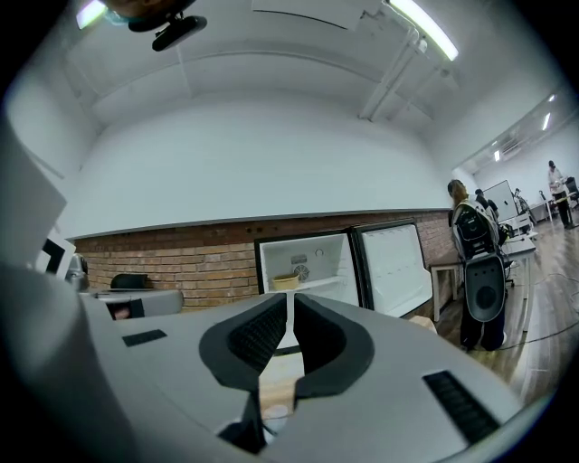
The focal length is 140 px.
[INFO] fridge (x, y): x=308, y=262
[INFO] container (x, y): x=286, y=282
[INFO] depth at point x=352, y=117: 142.9 cm
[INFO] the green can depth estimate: Green can not visible
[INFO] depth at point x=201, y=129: 96.8 cm
